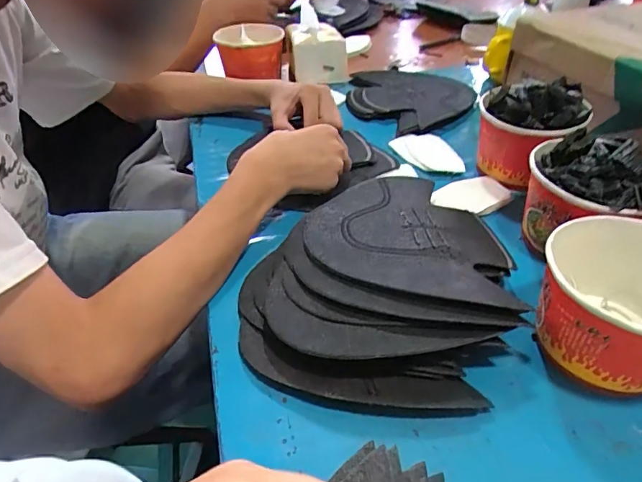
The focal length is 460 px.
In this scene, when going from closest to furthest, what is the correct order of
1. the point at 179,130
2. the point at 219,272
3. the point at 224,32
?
the point at 219,272 → the point at 224,32 → the point at 179,130

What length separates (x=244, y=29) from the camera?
0.792 metres

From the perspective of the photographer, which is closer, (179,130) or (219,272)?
(219,272)

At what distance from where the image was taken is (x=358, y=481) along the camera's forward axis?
0.211 m

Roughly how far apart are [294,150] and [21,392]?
1.253ft

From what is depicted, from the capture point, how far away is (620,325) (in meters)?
0.284

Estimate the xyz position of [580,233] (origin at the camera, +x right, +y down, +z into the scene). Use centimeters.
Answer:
(20.9, -0.6, 36.7)

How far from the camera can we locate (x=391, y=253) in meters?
0.375

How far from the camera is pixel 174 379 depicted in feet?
1.676

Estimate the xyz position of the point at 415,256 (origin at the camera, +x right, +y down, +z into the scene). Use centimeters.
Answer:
(7.7, 1.3, 37.2)

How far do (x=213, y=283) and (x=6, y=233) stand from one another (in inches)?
6.09

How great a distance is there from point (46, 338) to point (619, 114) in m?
0.633

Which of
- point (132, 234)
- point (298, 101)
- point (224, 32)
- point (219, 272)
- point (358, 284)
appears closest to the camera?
point (358, 284)

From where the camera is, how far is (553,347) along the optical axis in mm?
344

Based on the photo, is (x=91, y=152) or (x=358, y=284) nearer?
(x=358, y=284)

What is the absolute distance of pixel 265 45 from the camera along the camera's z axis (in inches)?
29.84

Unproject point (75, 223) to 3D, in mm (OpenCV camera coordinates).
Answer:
(-351, -25, 657)

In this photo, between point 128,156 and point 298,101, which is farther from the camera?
point 128,156

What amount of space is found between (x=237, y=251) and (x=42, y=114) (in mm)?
419

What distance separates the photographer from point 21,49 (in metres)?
0.543

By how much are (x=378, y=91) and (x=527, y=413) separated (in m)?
0.557

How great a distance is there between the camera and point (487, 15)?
117.0cm

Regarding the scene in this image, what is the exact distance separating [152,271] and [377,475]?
0.251 metres
